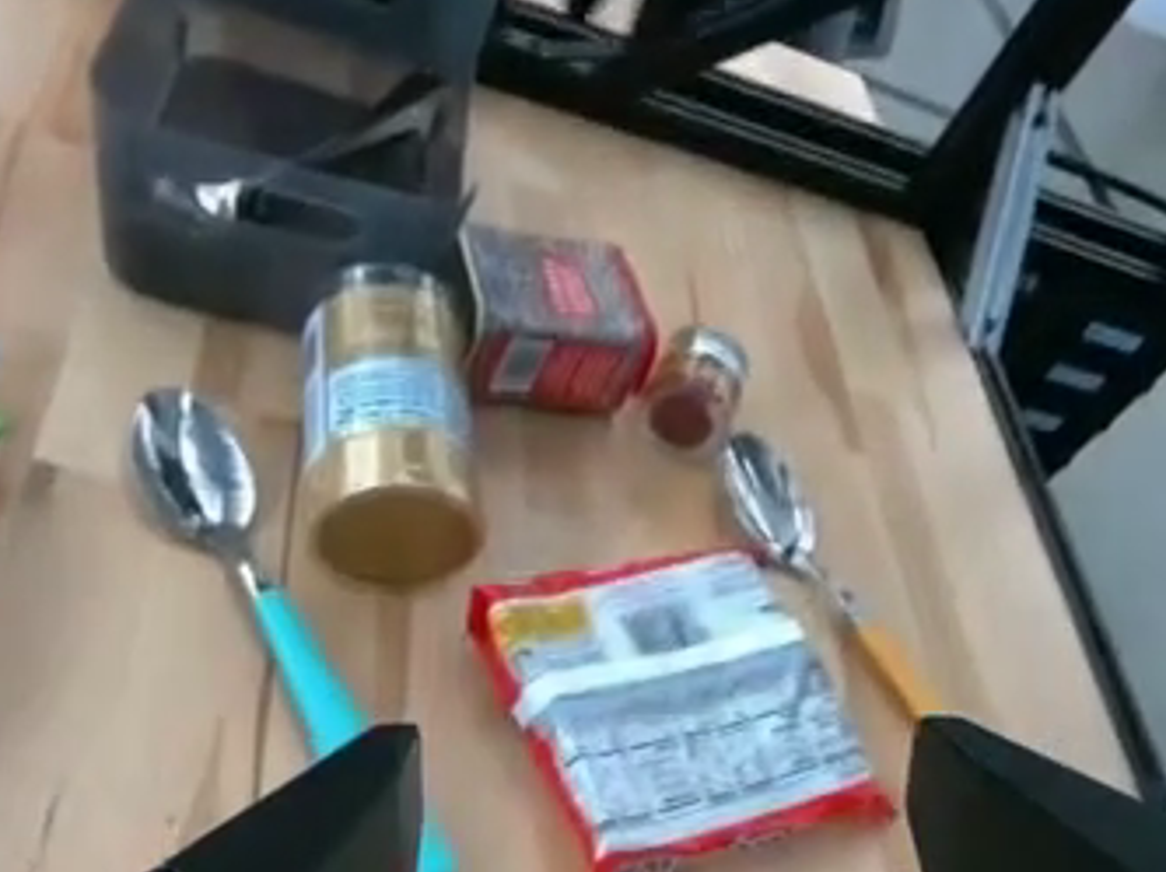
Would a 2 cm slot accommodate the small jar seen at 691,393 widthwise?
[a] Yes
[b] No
b
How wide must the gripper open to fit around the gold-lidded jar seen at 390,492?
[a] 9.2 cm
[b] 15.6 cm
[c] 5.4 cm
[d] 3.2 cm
c
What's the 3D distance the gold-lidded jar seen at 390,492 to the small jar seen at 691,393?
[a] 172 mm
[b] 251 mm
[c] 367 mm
a
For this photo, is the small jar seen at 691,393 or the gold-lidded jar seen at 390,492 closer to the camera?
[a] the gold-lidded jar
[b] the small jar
a
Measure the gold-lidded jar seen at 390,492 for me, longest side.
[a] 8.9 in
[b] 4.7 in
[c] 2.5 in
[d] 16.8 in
b
